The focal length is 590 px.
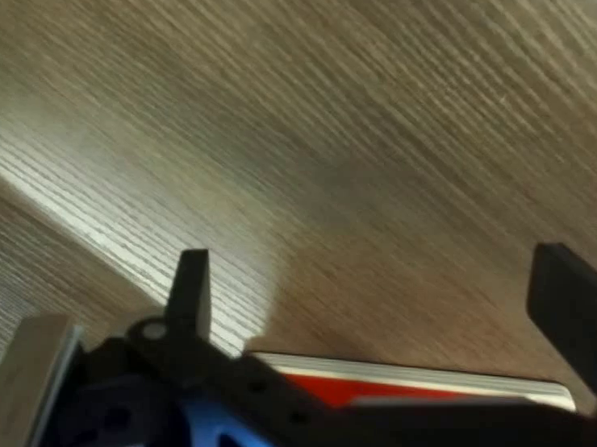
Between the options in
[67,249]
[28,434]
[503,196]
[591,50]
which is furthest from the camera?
[67,249]

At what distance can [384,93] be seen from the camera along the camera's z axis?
21.5cm

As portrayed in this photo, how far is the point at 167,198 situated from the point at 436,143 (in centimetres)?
11.0

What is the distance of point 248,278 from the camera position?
262 millimetres

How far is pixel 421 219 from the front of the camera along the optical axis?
0.785ft

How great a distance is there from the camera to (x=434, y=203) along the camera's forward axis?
0.235 meters

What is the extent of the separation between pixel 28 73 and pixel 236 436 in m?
0.188

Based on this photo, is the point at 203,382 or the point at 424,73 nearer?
the point at 203,382

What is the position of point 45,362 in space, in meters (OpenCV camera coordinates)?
(-0.043, 0.024, 0.101)

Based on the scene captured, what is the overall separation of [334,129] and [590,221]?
0.347ft

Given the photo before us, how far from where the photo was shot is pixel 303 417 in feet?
0.278

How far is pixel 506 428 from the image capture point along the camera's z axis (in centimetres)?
9.3

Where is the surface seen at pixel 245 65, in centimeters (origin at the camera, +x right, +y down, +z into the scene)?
(-1.9, -5.8, 21.4)

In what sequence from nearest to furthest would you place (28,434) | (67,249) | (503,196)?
1. (28,434)
2. (503,196)
3. (67,249)

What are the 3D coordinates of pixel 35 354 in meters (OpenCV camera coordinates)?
(-0.046, 0.023, 0.102)

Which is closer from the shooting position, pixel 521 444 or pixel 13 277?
pixel 521 444

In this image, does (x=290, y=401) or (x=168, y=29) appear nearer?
(x=290, y=401)

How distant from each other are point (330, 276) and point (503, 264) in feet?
0.233

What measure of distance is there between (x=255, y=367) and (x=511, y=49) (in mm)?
160

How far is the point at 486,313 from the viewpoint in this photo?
0.849 feet

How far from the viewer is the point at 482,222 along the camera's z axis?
238mm

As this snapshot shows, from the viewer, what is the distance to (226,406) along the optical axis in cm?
8.7
